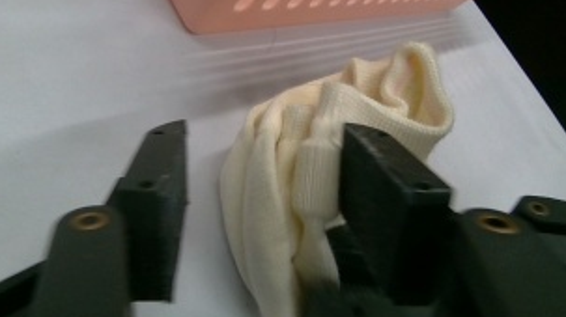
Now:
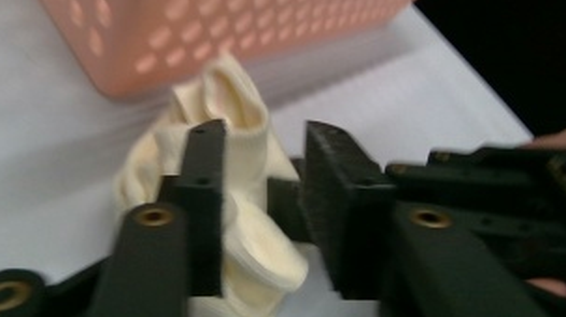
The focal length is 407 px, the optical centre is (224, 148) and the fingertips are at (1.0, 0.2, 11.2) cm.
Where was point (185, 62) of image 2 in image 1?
[277, 11]
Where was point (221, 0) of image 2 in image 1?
out of view
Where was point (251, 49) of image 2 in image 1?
[335, 9]
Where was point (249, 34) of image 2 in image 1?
out of view
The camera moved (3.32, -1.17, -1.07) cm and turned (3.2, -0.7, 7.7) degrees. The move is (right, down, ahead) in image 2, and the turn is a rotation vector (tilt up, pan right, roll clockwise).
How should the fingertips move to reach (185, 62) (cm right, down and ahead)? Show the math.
Match in image 1: (277, 11)
Lens distortion: small
With the camera's turn undone = (277, 11) rotated by (-3.2, 0.7, -7.7) degrees = (264, 30)
Shift in x = 264 − 185 = 79 px
Pixels from centre = 264 − 224 = 40 px
Depth = (focal length × move right − pixels from centre × move ahead) / shift = (407 × 3.32 − 40 × (-1.07)) / 79 = (1351.24 − (-42.8)) / 79 = 1394.04 / 79 = 17.6 cm
Right of the camera = (x − centre x) × depth / focal length = (185 − 224) × 17.6 / 407 = -1.7 cm
Down from the camera = (y − centre y) × depth / focal length = (62 − 148) × 17.6 / 407 = -3.7 cm
From the fingertips = (right, down, depth) − fingertips = (-1.7, -3.7, 17.6) − (1.0, 0.2, 11.2) = (-2.7, -3.9, 6.4) cm
Would closing now pinch that exact spot? no
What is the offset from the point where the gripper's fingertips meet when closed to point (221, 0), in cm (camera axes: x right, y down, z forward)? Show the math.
Match in image 1: out of view, so can't triangulate
Depth ≈ 14.8 cm
Right of the camera = (x − centre x) × depth / focal length = (221 − 224) × 14.8 / 407 = -0.1 cm
Down from the camera = (y − centre y) × depth / focal length = (0 − 148) × 14.8 / 407 = -5.4 cm
From the fingertips = (right, down, depth) − fingertips = (-0.1, -5.4, 14.8) − (1.0, 0.2, 11.2) = (-1.1, -5.6, 3.6) cm
Would closing now pinch that exact spot? no
